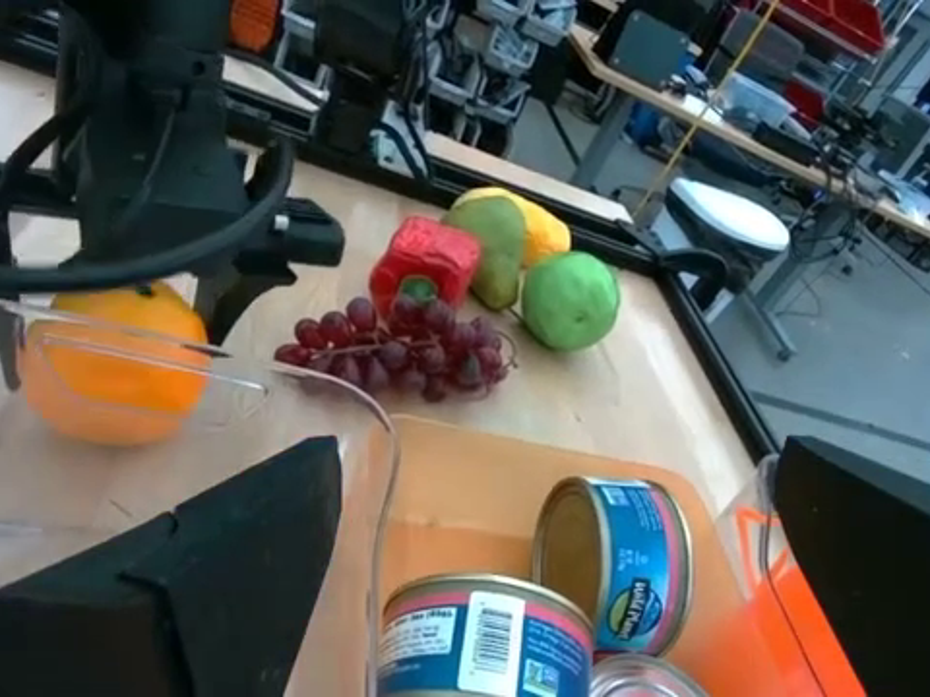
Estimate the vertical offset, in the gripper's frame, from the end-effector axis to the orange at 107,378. down: 4.2 cm
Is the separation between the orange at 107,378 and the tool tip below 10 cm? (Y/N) N
